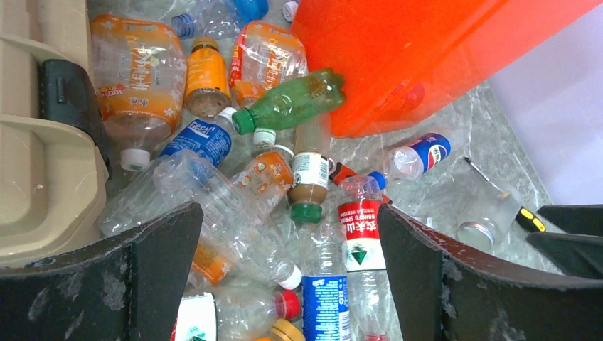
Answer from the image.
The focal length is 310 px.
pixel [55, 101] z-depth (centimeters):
19
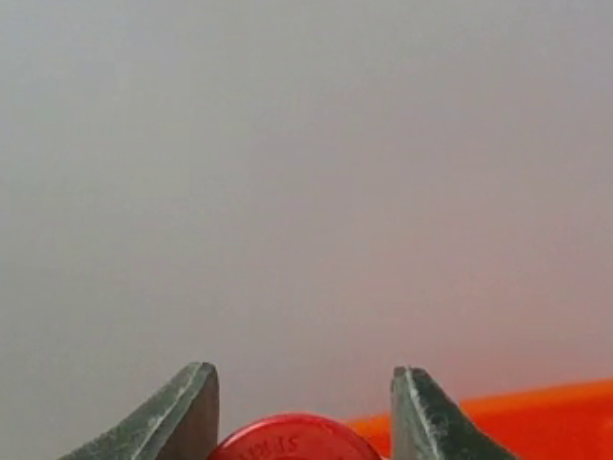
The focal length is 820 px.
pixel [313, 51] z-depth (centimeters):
54
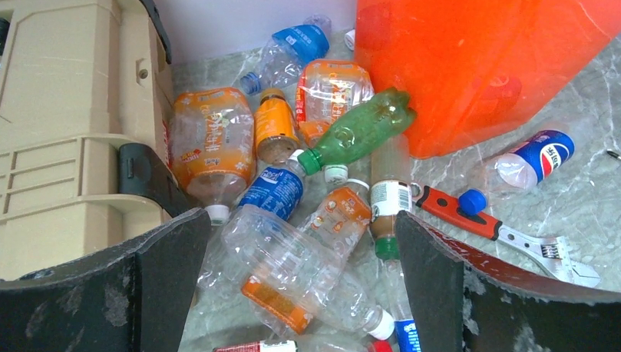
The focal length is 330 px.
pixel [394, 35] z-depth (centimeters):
43
